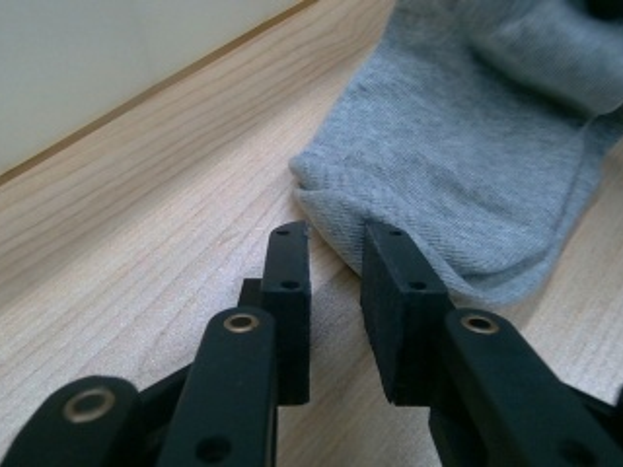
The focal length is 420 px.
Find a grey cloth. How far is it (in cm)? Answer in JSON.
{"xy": [501, 88], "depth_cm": 13.6}
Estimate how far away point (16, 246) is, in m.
0.123
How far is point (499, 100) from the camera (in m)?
0.134
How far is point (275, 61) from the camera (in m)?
0.170
